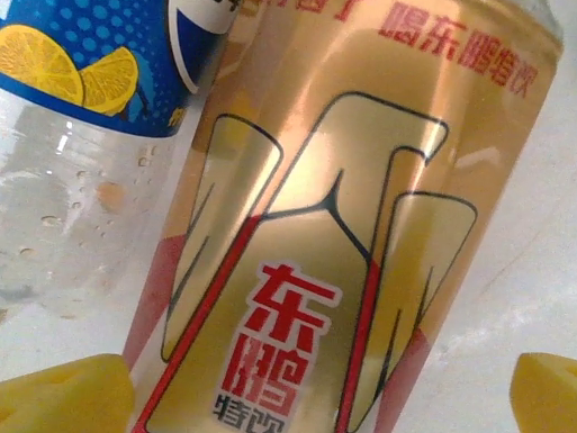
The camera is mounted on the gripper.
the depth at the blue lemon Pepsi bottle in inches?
~3.2in

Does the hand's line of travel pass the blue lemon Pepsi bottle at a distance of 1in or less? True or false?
false

